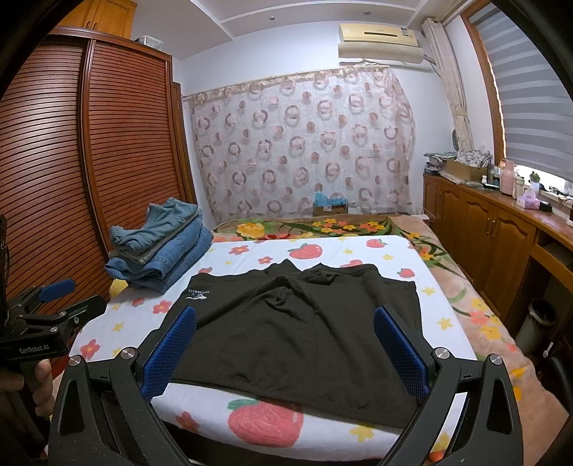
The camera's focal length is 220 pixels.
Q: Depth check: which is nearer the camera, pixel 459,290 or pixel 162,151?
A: pixel 459,290
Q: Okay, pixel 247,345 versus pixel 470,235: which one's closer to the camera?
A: pixel 247,345
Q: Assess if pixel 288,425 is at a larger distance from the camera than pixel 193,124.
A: no
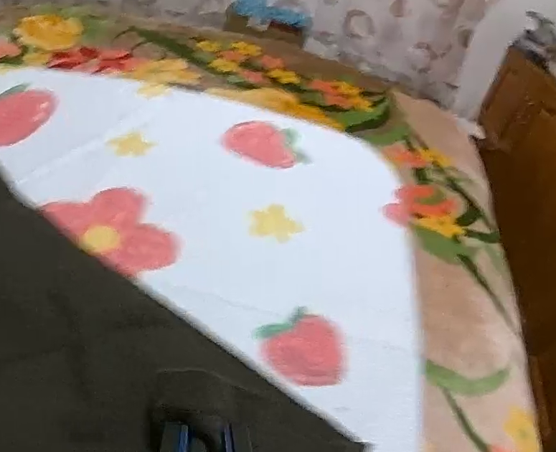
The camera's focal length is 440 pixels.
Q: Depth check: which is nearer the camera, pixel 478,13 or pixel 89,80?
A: pixel 89,80
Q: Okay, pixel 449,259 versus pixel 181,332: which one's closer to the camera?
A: pixel 181,332
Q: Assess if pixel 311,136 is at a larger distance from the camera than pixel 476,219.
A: no
